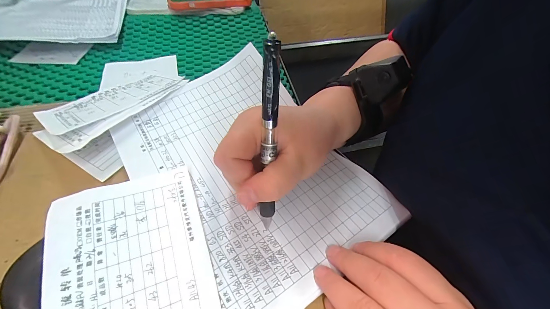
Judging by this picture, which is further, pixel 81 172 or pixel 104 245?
pixel 81 172

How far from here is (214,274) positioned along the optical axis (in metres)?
0.177

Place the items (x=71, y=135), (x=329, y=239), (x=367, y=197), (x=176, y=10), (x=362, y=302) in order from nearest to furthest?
(x=362, y=302) → (x=329, y=239) → (x=367, y=197) → (x=71, y=135) → (x=176, y=10)

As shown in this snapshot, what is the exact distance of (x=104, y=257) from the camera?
17.0cm

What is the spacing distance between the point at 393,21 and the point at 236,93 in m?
1.594

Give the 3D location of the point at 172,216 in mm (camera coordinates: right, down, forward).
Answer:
(-80, 48, 192)

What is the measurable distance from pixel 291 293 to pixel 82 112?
0.298 metres

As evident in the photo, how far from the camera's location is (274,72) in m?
0.151

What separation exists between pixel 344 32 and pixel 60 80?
4.866 feet

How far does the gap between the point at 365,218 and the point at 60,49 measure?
20.55 inches

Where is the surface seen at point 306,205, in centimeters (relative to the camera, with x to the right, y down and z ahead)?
(2.7, 4.5, 21.4)

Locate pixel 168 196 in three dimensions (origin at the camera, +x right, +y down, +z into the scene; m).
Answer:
(-0.087, 0.034, 0.200)

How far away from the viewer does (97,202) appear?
18.7 cm

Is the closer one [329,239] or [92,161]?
[329,239]

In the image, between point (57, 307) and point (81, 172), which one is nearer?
point (57, 307)

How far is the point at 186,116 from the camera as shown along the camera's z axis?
0.272 m

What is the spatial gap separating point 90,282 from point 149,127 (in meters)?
0.153

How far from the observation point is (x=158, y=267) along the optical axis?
0.567 feet

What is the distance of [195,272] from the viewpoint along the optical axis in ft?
0.569

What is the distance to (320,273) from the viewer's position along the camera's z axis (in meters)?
0.171

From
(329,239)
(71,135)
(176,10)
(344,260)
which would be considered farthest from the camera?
(176,10)

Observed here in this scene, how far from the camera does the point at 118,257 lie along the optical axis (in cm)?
17.2

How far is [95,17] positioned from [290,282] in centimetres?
54.6
